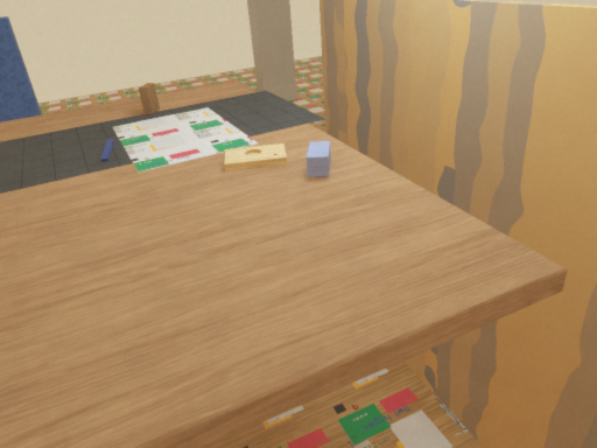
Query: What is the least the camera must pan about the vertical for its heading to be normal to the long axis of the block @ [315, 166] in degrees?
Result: 84
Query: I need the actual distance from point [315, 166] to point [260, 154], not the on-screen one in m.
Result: 0.114
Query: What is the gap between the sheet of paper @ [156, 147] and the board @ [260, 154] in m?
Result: 0.025
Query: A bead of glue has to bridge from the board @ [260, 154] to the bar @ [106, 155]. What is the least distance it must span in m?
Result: 0.209
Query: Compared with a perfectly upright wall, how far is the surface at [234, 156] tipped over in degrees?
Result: 89
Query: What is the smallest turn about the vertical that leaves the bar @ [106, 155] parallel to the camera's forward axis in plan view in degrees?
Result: 12
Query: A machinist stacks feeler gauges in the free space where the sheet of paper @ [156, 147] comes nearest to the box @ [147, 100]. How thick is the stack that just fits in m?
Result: 0.034
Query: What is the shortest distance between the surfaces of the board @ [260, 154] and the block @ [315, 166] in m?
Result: 0.036
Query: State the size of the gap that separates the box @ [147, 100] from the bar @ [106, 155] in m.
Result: 0.172
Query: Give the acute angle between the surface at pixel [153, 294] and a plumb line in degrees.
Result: 90
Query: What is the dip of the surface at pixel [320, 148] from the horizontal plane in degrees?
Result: 0
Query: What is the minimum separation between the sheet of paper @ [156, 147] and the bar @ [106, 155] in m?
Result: 0.011
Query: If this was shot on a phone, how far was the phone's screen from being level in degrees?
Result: 61
